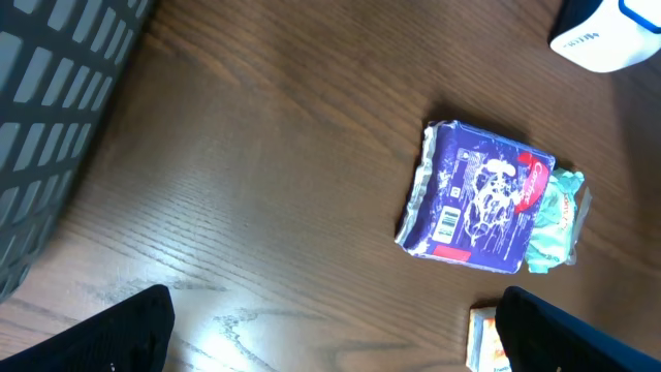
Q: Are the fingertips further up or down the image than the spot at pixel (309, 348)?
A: Up.
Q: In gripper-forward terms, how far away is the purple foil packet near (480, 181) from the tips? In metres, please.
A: Approximately 0.20 m.
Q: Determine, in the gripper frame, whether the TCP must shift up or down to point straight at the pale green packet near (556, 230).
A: Down.
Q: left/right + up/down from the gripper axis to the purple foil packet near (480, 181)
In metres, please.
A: 0.13 m right and 0.06 m down.
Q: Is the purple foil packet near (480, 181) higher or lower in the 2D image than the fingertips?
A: Higher.
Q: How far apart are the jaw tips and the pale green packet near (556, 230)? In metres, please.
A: Approximately 0.35 m.
